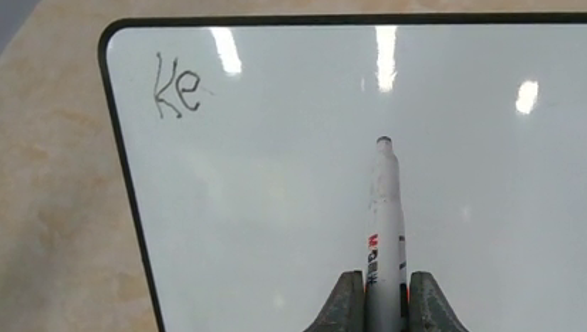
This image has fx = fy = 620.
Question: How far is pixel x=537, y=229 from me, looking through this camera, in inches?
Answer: Depth: 13 inches.

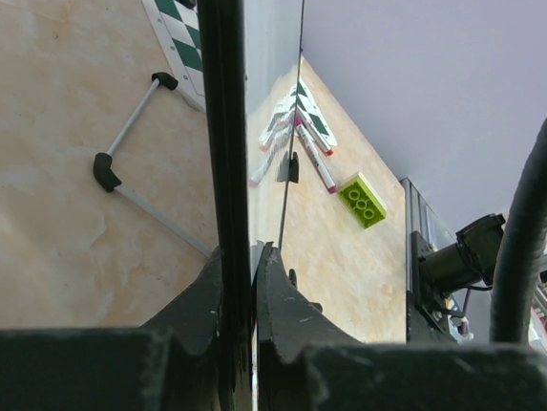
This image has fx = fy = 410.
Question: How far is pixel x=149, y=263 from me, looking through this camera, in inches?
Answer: Depth: 10 inches.

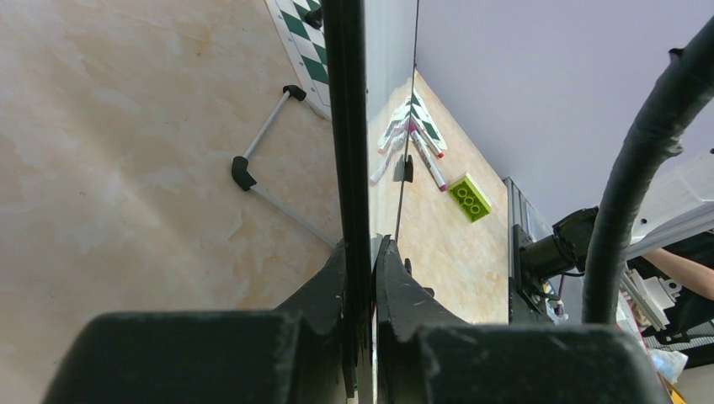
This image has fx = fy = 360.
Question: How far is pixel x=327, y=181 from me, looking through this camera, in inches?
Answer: Depth: 13 inches.

